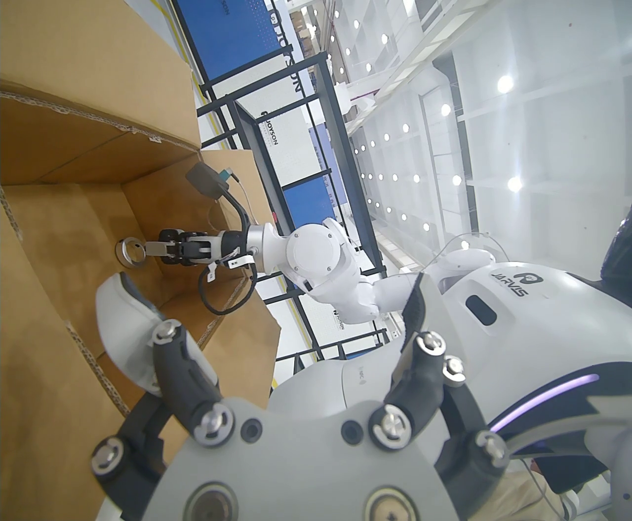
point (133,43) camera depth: 22.2 cm
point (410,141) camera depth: 567.3 cm
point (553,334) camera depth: 25.8 cm
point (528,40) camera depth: 322.8 cm
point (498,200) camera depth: 451.4 cm
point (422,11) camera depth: 393.8 cm
